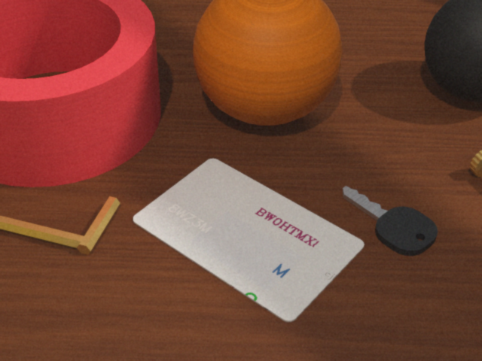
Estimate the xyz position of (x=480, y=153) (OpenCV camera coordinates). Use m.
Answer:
(0.108, -0.012, 0.339)

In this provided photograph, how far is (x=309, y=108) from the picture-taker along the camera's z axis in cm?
35.1

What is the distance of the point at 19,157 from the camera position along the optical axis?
32.6cm

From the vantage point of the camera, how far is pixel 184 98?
0.388m

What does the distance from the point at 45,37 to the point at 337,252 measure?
0.634 feet

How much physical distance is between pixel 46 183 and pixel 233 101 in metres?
0.093

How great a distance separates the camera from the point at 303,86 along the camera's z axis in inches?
13.24

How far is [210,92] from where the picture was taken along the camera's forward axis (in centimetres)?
35.0

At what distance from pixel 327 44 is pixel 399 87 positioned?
0.252 feet

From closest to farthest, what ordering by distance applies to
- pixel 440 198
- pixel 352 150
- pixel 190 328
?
1. pixel 190 328
2. pixel 440 198
3. pixel 352 150

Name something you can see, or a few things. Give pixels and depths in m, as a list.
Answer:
- key (397, 225): 0.319 m

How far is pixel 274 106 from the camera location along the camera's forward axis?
13.39 inches

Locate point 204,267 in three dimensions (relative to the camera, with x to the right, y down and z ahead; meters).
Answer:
(-0.015, 0.035, 0.303)

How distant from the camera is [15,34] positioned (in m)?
0.382

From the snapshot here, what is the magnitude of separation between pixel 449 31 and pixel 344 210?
0.343 ft

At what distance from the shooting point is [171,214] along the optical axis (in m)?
0.325

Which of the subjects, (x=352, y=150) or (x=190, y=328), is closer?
(x=190, y=328)

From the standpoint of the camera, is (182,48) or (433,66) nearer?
(433,66)
